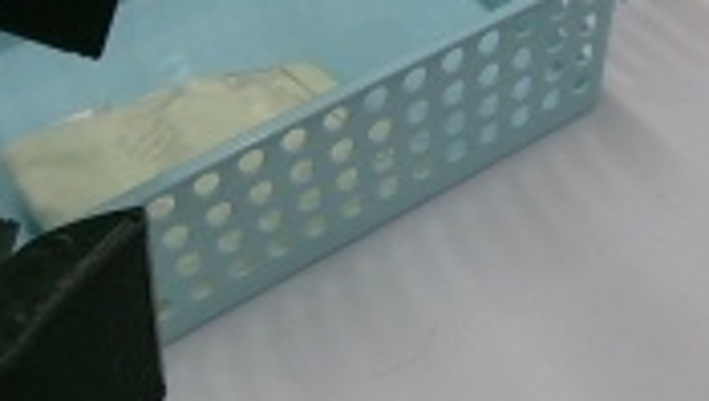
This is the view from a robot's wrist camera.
The camera sees the folded cream cloth at 164,135 at a depth of 350mm.
Between the surface at 702,115 and the surface at 536,370, the lens is nearest to the surface at 536,370.
The z-distance from the camera to the surface at 342,358 is 306mm.
The surface at 10,338 has a depth from the camera of 70mm.
